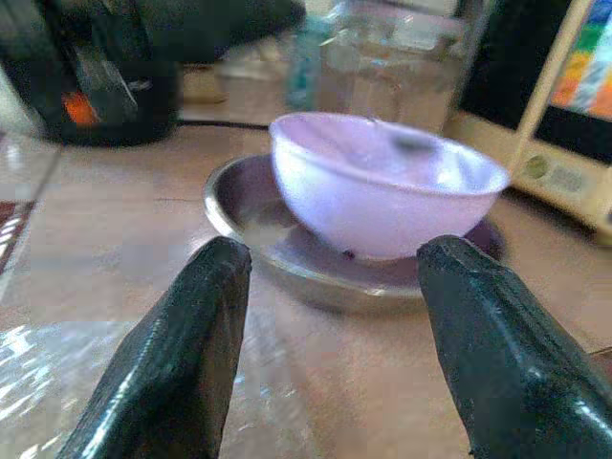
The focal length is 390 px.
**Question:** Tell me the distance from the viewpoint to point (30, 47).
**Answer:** 12 cm

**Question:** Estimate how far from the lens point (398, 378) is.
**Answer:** 17 cm

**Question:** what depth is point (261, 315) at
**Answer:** 19 cm

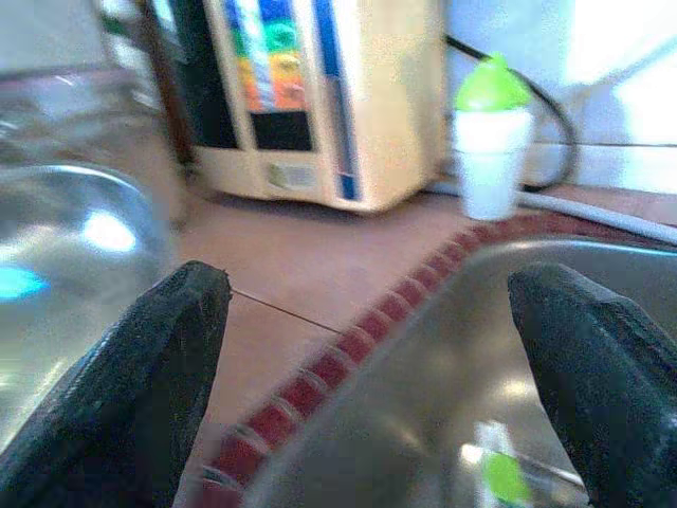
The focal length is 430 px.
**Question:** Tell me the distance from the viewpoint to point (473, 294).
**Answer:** 30 cm

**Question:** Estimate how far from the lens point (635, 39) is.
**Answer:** 30 cm

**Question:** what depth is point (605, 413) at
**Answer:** 7 cm

